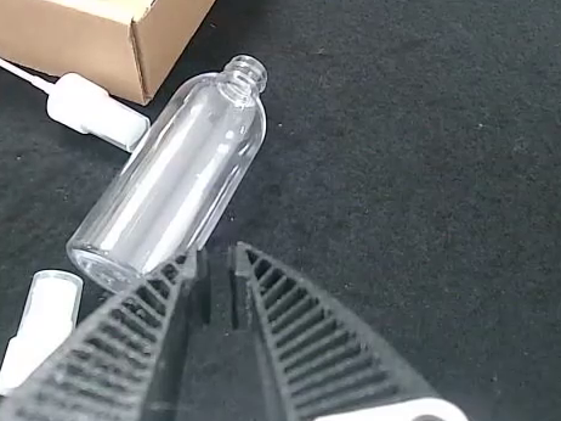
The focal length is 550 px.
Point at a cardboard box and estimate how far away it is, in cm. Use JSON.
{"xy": [51, 32], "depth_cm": 23.6}
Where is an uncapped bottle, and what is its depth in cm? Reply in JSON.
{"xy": [173, 183], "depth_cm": 19.4}
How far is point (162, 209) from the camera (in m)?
0.190
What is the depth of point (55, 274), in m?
0.206
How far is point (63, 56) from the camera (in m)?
0.245
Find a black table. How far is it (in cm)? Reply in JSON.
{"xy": [453, 133], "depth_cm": 24.8}
